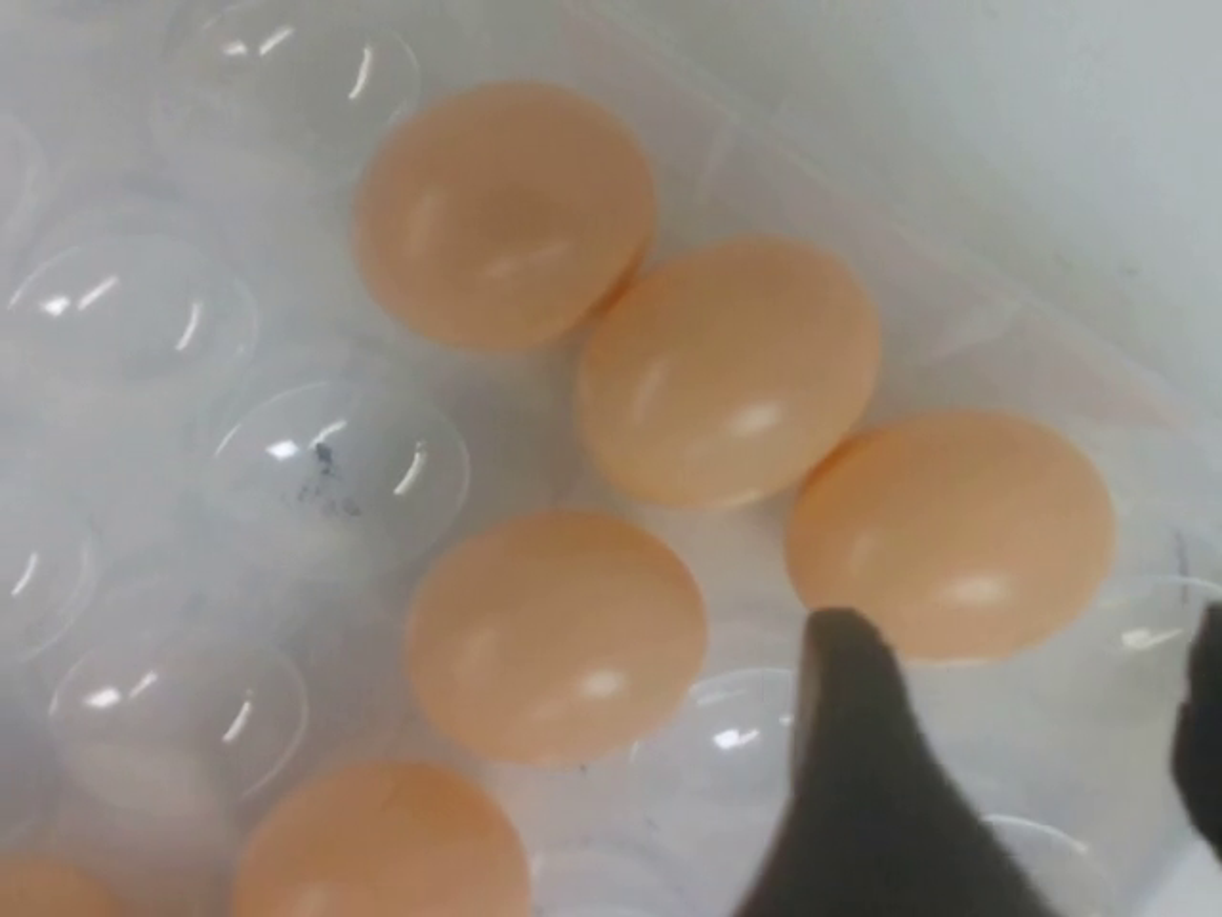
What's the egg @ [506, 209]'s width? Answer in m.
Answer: approx. 0.05 metres
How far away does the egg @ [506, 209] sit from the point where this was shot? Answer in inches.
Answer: approx. 7 inches
